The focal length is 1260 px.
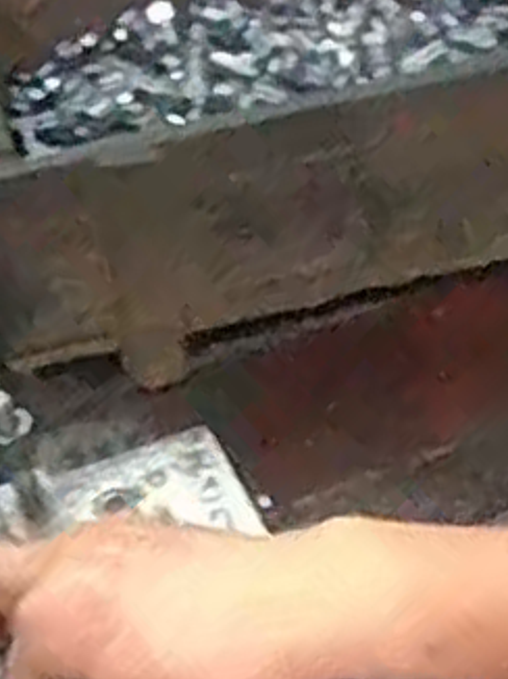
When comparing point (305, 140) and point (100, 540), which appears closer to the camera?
point (100, 540)

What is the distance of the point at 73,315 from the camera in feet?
2.29

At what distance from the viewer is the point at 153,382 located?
2.313 feet

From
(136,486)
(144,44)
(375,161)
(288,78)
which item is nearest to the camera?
(136,486)

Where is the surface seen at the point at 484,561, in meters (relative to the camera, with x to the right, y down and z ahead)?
(0.066, 0.063, 0.352)

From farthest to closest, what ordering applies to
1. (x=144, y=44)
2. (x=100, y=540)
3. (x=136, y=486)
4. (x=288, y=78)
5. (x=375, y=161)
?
(x=144, y=44) > (x=288, y=78) > (x=375, y=161) > (x=136, y=486) > (x=100, y=540)

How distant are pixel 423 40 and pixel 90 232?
0.26 metres

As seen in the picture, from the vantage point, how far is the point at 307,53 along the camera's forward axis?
0.76 metres

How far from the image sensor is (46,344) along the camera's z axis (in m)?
0.71

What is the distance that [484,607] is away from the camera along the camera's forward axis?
0.34m

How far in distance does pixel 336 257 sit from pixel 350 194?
0.04 meters

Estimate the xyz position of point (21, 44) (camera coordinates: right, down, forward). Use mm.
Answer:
(-166, -210, 948)

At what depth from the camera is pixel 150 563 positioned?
0.38m

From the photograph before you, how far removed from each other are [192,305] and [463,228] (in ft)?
0.50

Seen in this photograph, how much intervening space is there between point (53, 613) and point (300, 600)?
7.3 centimetres

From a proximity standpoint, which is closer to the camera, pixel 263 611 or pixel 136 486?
pixel 263 611

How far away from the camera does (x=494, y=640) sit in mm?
343

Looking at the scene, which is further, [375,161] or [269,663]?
[375,161]

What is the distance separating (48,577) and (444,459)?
19.13 inches

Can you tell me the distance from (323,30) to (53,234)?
241 mm

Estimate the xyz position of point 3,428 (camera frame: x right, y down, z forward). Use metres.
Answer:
(-0.103, 0.037, 0.520)

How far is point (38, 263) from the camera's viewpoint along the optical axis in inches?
26.88

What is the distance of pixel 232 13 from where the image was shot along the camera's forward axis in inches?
32.43
